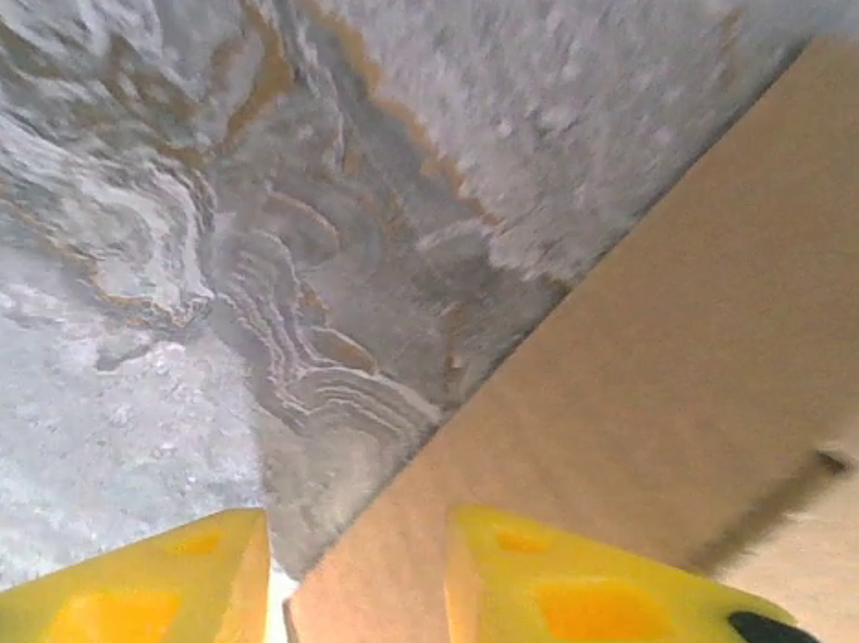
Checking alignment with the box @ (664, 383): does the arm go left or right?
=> Right
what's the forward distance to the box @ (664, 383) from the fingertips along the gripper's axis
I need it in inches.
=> 1.1 inches
